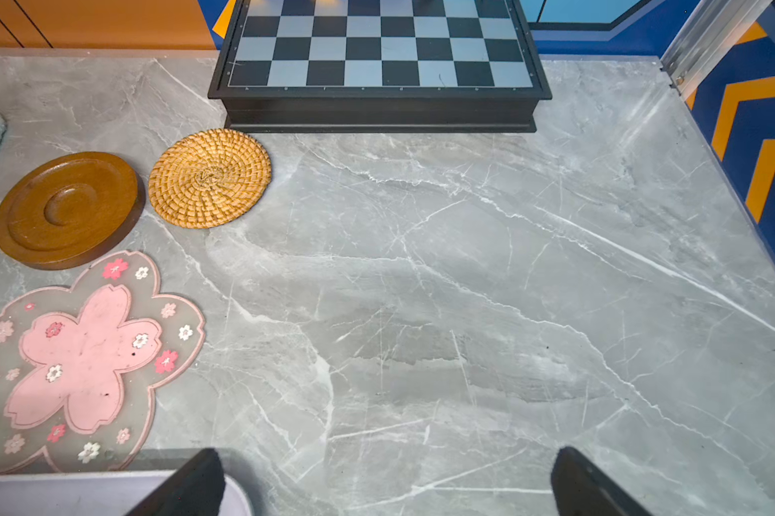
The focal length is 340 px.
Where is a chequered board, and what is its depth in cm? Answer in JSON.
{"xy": [309, 42], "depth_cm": 34.1}
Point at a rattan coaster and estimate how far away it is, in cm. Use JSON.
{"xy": [209, 180], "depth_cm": 30.6}
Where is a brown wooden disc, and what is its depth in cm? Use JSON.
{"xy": [69, 211], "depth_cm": 29.0}
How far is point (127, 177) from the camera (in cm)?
29.9
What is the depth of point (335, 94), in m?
0.309
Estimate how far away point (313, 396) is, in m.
0.233
